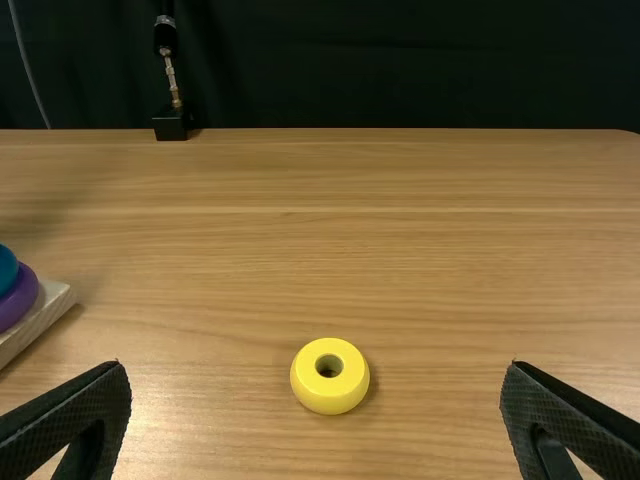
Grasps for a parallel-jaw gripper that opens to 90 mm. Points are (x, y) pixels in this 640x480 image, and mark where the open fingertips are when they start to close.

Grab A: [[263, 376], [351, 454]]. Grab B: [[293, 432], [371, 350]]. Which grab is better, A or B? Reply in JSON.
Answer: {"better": "B", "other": "slips"}

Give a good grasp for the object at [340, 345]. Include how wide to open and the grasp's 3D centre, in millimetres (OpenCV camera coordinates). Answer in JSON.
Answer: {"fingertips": [[274, 381], [385, 386]], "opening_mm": 70, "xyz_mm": [10, 91, 247]}

